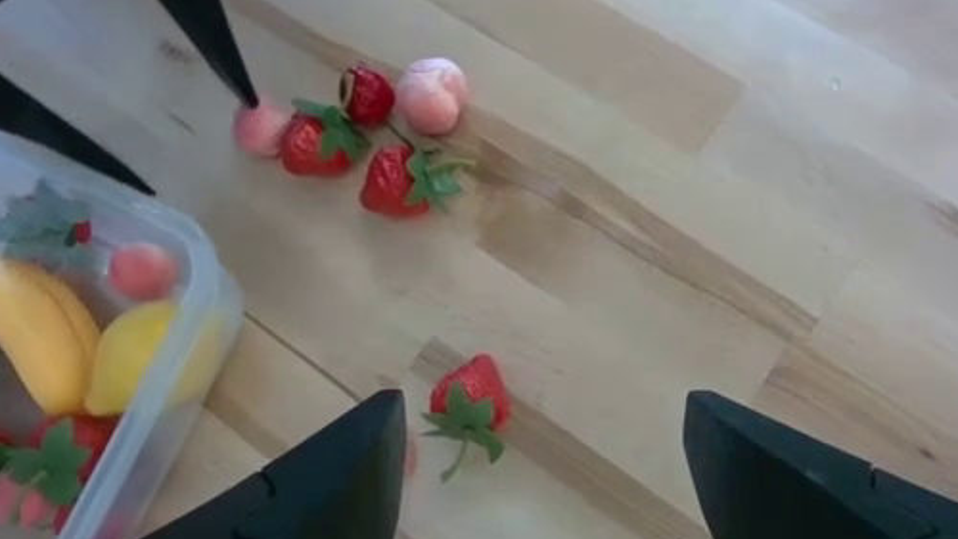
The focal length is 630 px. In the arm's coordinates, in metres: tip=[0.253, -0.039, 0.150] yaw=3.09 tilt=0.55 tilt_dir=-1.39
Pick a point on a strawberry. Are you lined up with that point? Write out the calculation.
Strawberry: at (470, 398)
Going straight down, the gripper lands at: (580, 420)
Error right in the image ≈ -0.042 m
Error up in the image ≈ 0.009 m
Image right, in the arm's axes = (cos(yaw), sin(yaw)) = (cos(3.09), sin(3.09)) = (-0.999, 0.052)
Image up, in the arm's axes = (-sin(yaw), cos(yaw)) = (-0.052, -0.999)
Move = error right · image right + error up · image up = -0.042 · (-0.999, 0.052) + 0.009 · (-0.052, -0.999) = (0.041, -0.011) m
New position = tip + move = (0.253, -0.039) + (0.041, -0.011) = (0.294, -0.050) m
Length of the move = √(0.041² + (-0.011)²) = 0.042 m
Lined up (within 0.02 m)? 0.042 ≥ 0.02, so no
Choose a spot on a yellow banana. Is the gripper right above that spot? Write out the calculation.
Yellow banana: at (27, 309)
Going straight down, the gripper lands at: (580, 420)
Error right in the image ≈ -0.232 m
Error up in the image ≈ 0.044 m
Image right, in the arm's axes = (cos(yaw), sin(yaw)) = (cos(3.09), sin(3.09)) = (-0.999, 0.052)
Image up, in the arm's axes = (-sin(yaw), cos(yaw)) = (-0.052, -0.999)
Move = error right · image right + error up · image up = -0.232 · (-0.999, 0.052) + 0.044 · (-0.052, -0.999) = (0.229, -0.056) m
New position = tip + move = (0.253, -0.039) + (0.229, -0.056) = (0.482, -0.095) m
Length of the move = √(0.229² + (-0.056)²) = 0.236 m
Lined up (within 0.02 m)? 0.236 ≥ 0.02, so no
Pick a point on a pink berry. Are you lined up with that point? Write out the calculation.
Pink berry: at (142, 263)
Going straight down, the gripper lands at: (580, 420)
Error right in the image ≈ -0.192 m
Error up in the image ≈ 0.067 m
Image right, in the arm's axes = (cos(yaw), sin(yaw)) = (cos(3.09), sin(3.09)) = (-0.999, 0.052)
Image up, in the arm's axes = (-sin(yaw), cos(yaw)) = (-0.052, -0.999)
Move = error right · image right + error up · image up = -0.192 · (-0.999, 0.052) + 0.067 · (-0.052, -0.999) = (0.188, -0.077) m
New position = tip + move = (0.253, -0.039) + (0.188, -0.077) = (0.441, -0.116) m
Length of the move = √(0.188² + (-0.077)²) = 0.203 m
Lined up (within 0.02 m)? 0.203 ≥ 0.02, so no
